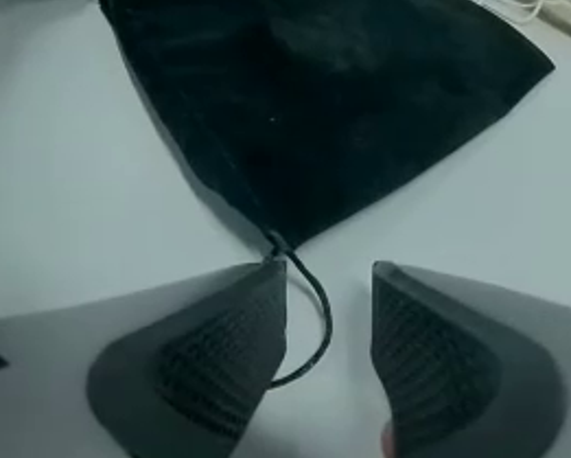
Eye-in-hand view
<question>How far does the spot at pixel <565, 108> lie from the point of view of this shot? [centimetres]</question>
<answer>21.0cm</answer>
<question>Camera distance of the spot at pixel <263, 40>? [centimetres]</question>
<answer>18.2cm</answer>
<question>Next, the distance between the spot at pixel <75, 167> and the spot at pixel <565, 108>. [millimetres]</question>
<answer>345mm</answer>
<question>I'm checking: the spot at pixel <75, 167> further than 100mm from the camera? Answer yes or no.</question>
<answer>yes</answer>
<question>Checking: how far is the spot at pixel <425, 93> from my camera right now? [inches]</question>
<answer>7.1in</answer>
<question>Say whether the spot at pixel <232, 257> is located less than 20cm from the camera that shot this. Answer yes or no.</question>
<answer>yes</answer>
